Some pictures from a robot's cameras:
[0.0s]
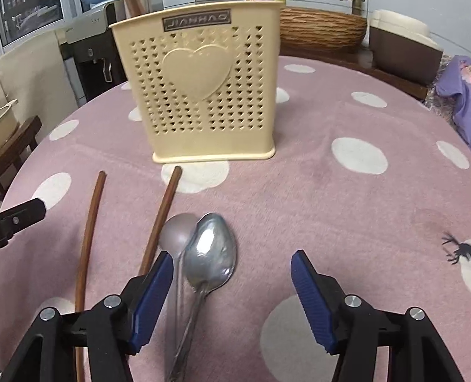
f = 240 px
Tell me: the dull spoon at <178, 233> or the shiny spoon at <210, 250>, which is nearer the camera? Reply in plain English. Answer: Between the dull spoon at <178, 233> and the shiny spoon at <210, 250>, the lens is nearest to the shiny spoon.
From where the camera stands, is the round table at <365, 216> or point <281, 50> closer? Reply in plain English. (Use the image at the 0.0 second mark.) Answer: Of point <281, 50> and the round table at <365, 216>, the one nearer the lens is the round table at <365, 216>.
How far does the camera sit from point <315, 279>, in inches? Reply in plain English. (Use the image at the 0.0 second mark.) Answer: The camera is separated from point <315, 279> by 3.5 inches.
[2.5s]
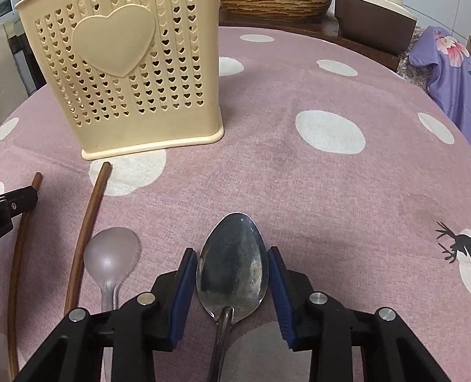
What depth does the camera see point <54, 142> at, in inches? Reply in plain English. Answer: Looking through the camera, point <54, 142> is about 8.0 inches away.
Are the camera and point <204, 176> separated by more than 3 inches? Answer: yes
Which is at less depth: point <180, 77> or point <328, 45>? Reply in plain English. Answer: From the camera's viewpoint, the closer of point <180, 77> and point <328, 45> is point <180, 77>.
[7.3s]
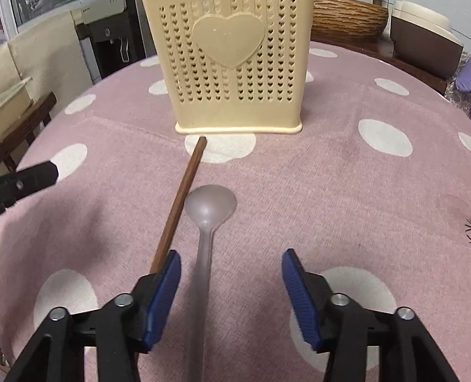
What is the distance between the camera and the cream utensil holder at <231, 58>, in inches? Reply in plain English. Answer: The cream utensil holder at <231, 58> is at a depth of 6.9 inches.
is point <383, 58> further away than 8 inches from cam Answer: yes
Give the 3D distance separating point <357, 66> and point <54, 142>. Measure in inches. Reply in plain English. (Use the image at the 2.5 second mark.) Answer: The distance separating point <357, 66> and point <54, 142> is roughly 18.3 inches.
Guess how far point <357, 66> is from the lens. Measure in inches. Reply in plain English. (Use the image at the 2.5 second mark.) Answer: The depth of point <357, 66> is 13.1 inches.
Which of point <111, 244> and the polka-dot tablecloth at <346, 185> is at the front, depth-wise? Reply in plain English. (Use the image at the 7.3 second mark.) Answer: In the comparison between point <111, 244> and the polka-dot tablecloth at <346, 185>, the closer to the camera is point <111, 244>.
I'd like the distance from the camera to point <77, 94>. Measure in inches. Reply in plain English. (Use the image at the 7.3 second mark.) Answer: The distance between the camera and point <77, 94> comes out to 31.4 inches.
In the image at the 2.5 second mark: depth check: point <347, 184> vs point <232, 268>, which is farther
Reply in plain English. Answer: Of point <347, 184> and point <232, 268>, the more distant from the viewpoint is point <347, 184>.
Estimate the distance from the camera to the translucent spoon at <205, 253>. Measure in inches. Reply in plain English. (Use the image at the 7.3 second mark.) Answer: The translucent spoon at <205, 253> sits 5.8 inches from the camera.
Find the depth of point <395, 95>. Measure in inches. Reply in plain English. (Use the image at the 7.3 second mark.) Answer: From where the picture was taken, point <395, 95> is about 11.8 inches away.
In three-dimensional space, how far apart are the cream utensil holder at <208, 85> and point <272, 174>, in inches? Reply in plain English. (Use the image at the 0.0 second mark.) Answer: Between the cream utensil holder at <208, 85> and point <272, 174>, the distance is 4.0 inches.
